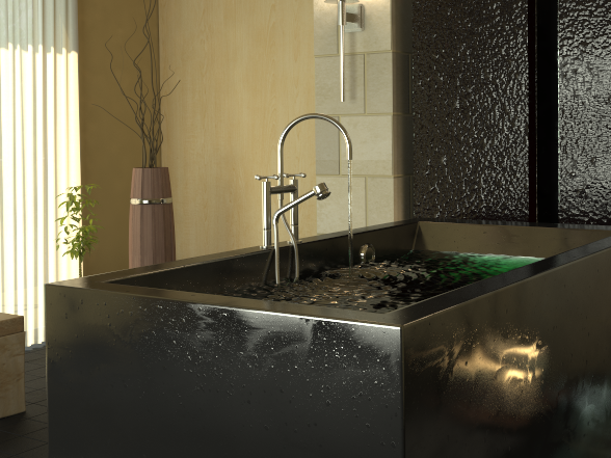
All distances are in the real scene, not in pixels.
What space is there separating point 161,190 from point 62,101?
2.90 ft

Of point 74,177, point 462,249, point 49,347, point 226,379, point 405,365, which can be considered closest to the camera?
point 405,365

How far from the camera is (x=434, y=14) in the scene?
435cm

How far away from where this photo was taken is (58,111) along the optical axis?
508 cm

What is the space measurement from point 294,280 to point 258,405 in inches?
44.6

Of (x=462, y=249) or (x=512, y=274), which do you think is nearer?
(x=512, y=274)

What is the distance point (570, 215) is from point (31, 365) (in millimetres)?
2721

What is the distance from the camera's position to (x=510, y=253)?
372 cm

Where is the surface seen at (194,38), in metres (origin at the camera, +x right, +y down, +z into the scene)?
(-0.68, -1.17, 5.60)

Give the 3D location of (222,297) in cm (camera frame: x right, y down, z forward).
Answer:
(-20, 16, 220)

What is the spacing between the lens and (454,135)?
14.3 ft

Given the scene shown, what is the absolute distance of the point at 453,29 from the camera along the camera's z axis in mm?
4303

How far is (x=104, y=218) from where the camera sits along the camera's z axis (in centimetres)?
548

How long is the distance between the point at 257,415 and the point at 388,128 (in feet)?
8.75

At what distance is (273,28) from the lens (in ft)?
17.3

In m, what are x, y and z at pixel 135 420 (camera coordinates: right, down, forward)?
(-0.42, 0.47, 2.30)

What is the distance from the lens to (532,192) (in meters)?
4.20

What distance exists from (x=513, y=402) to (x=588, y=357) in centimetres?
62

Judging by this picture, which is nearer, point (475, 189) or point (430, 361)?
point (430, 361)

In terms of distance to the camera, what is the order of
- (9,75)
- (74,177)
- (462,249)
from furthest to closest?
(74,177) > (9,75) > (462,249)

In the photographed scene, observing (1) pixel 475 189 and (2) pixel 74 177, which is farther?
(2) pixel 74 177

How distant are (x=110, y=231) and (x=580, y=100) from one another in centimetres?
287

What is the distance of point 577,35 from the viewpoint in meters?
3.98
